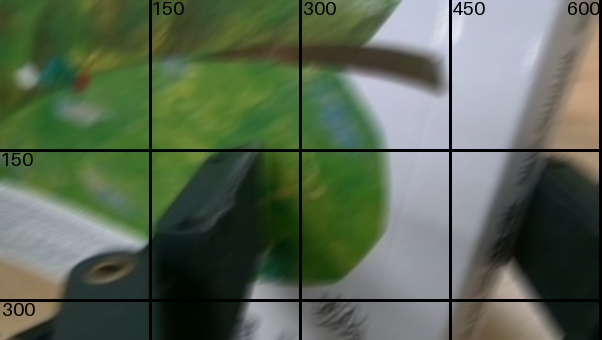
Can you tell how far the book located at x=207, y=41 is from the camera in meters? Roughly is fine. 0.10 meters.
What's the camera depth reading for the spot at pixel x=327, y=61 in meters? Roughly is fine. 0.08 meters.
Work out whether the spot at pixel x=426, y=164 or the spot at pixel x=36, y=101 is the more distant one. The spot at pixel x=36, y=101.
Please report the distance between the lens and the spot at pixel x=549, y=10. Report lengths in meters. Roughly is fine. 0.06 meters.
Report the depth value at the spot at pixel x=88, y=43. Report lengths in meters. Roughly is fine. 0.13 meters.
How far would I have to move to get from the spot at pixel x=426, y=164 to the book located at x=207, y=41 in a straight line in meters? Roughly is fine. 0.05 meters.
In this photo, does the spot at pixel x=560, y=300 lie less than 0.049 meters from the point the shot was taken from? No.
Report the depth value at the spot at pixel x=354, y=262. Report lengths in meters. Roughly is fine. 0.09 meters.
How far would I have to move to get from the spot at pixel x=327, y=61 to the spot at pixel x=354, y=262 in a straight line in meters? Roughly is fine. 0.04 meters.
